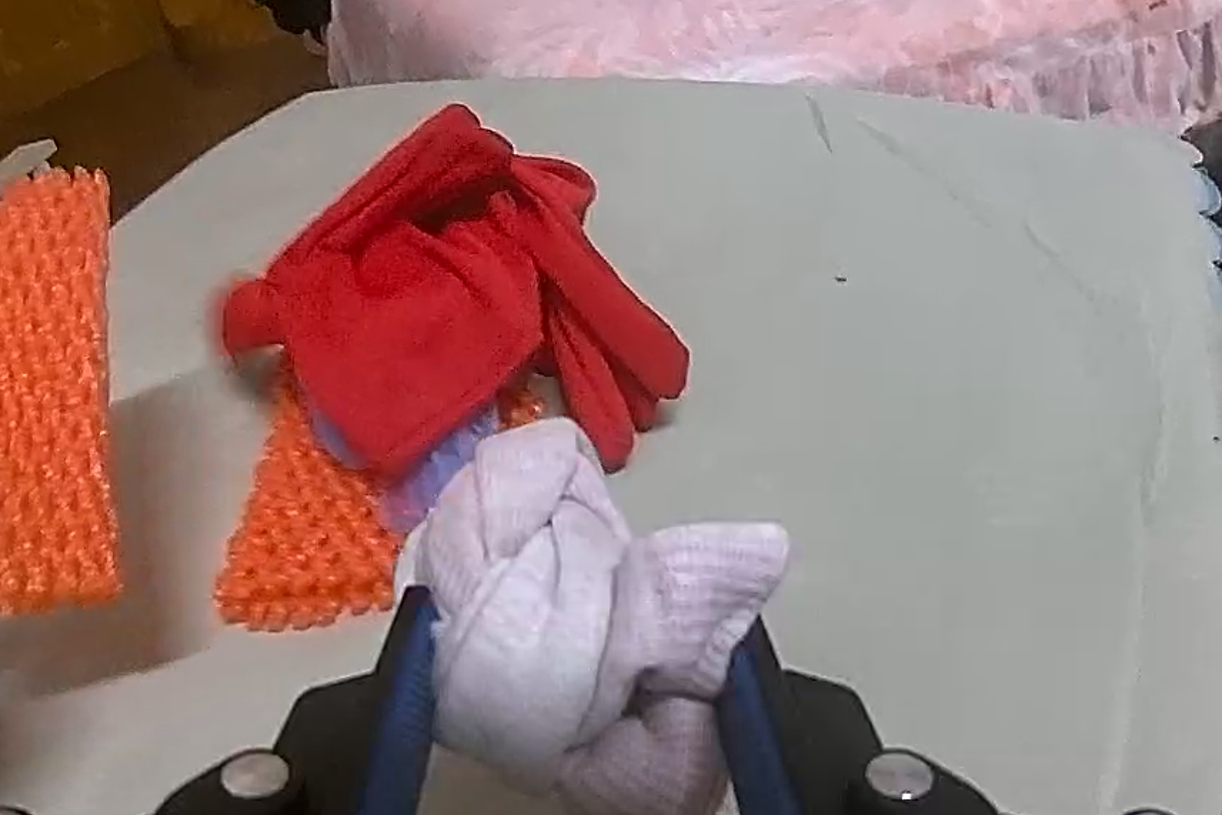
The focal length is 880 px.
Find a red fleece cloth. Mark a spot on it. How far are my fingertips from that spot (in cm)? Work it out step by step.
Where the fingertips would meet: pixel (586, 642), depth ≈ 12.9 cm
Red fleece cloth: pixel (451, 266), depth ≈ 25.2 cm
Ahead = object depth - fingertip depth = 25.2 - 12.9 = 12.3 cm
Right of the fingertips ≈ -3.8 cm
Down from the fingertips ≈ -7.6 cm
Distance = √(ahead² + right² + down²) = √(12.3² + (-3.8)² + (-7.6)²) = 14.9 cm
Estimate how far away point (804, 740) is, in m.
0.084
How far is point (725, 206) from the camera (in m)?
0.360
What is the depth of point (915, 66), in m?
0.648
